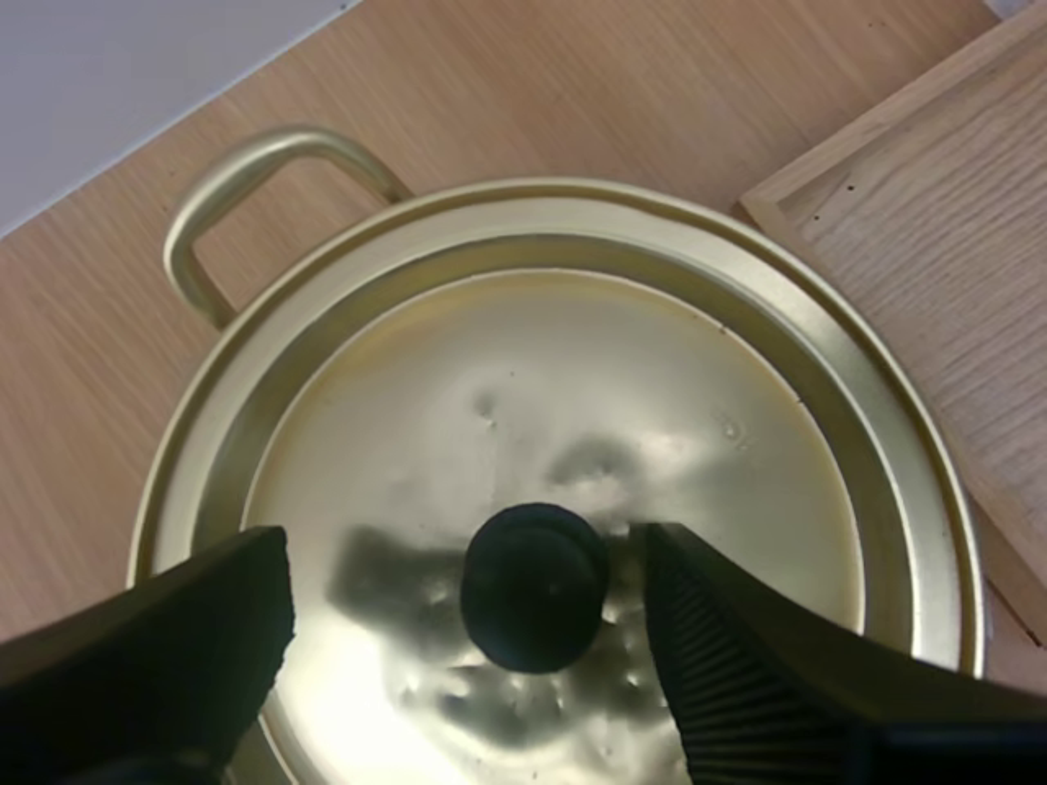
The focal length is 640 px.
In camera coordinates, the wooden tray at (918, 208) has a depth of 0.201 meters.
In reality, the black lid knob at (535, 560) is 0.023 meters wide.
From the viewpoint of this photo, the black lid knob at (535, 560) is 0.103 meters away.
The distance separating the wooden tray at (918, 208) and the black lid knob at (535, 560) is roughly 0.178 meters.
